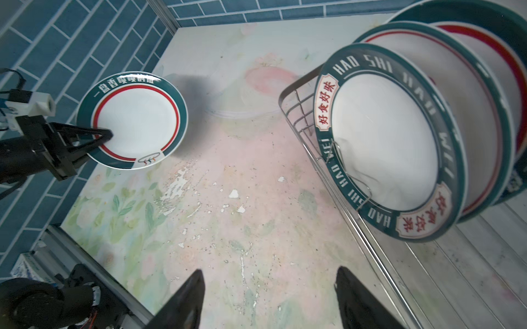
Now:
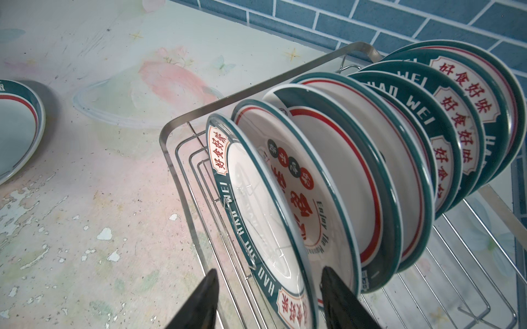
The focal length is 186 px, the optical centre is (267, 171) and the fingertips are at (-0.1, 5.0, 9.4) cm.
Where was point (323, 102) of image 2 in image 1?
[438, 8]
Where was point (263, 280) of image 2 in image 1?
[376, 218]
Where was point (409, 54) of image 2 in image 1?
out of view
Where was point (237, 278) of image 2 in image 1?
[344, 226]
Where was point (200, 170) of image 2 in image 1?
[301, 137]
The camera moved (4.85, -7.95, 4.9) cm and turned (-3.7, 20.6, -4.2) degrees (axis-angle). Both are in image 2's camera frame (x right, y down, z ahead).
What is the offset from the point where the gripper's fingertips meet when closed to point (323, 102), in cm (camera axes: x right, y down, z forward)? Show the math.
Match in image 1: (438, 8)
Lens distortion: small, but non-square pixels can throw off triangulation
Depth by eye ~ 13.3 cm
Right of the camera ~ 4.0 cm
Down from the camera ~ -4.7 cm
From the fingertips = (right, down, depth) - fingertips = (4.0, -4.7, 13.3) - (-0.1, 5.0, 9.4) = (4.1, -9.7, 3.9) cm
Would the fingertips close on that exact spot? no
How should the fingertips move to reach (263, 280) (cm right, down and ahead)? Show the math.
Match in image 1: (376, 218)
Lens distortion: small
Without the rotation = (376, 218) rotated by (3.7, -20.6, 4.2) degrees = (296, 205)
Parallax in y = 205 - 280 = -75 px
Pixels from centre = 205 - 171 = 34 px
Depth = (focal length * move down - pixels from centre * move ahead) / parallax = (186 * (-7.95) - 34 * 4.9) / (-75) = (-1478.7 - 166.6) / (-75) = -1645.3 / (-75) = 21.9 cm
Right of the camera ~ -0.5 cm
Down from the camera ~ 12.0 cm
From the fingertips = (right, down, depth) - fingertips = (-0.5, 12.0, 21.9) - (-0.1, 5.0, 9.4) = (-0.4, 7.0, 12.5) cm
Would the fingertips close on that exact spot? no
